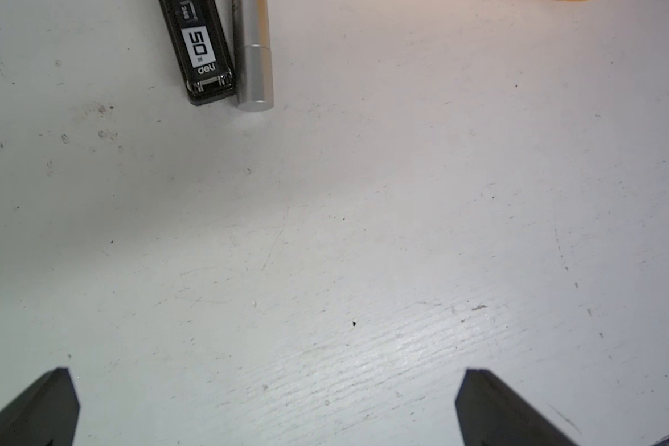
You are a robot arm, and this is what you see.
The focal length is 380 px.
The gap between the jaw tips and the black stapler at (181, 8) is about 7.1 inches.
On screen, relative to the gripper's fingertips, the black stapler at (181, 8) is higher.
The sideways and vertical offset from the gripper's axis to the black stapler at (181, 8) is 2.1 inches to the left and 2.7 inches up.
